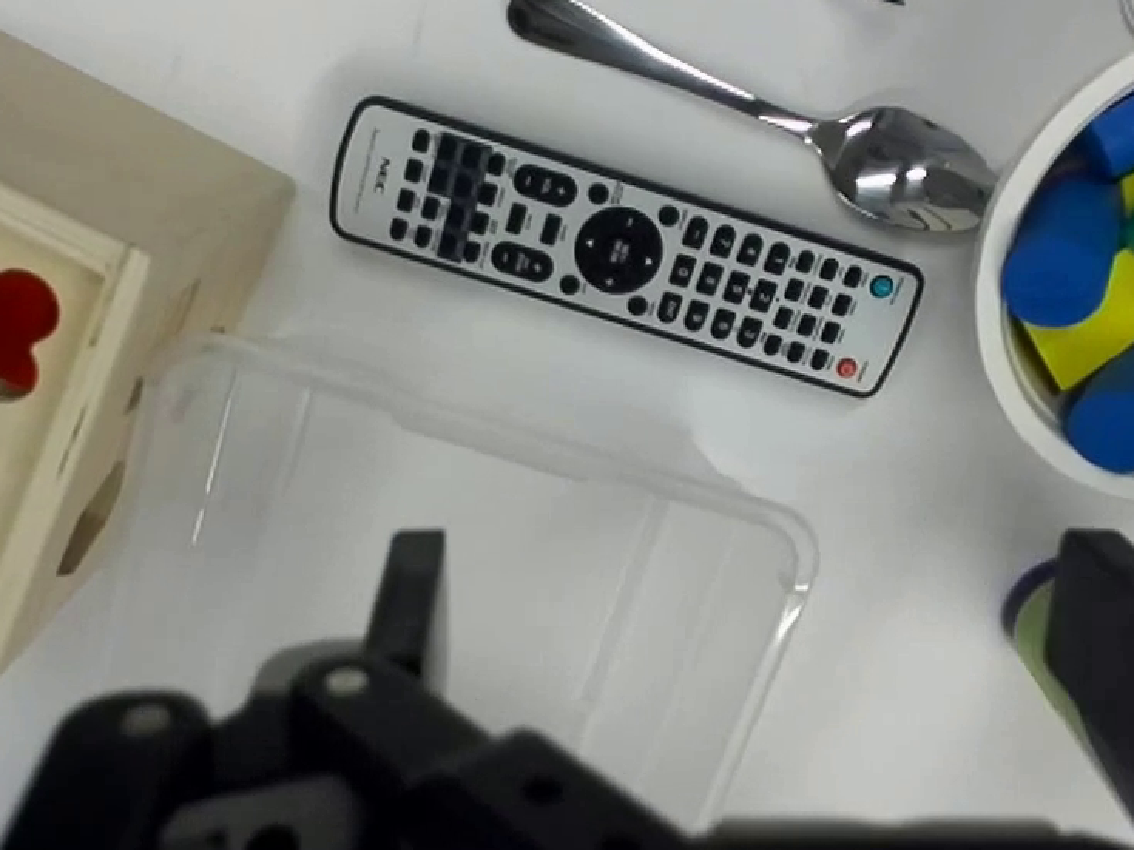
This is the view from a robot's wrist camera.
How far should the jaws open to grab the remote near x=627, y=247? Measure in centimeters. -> 4.7 centimetres
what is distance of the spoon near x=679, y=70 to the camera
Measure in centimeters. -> 37.7 centimetres
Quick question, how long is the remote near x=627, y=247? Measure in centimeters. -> 20.4 centimetres
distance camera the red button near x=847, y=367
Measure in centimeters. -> 39.9 centimetres
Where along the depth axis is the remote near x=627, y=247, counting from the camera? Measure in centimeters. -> 37.9 centimetres
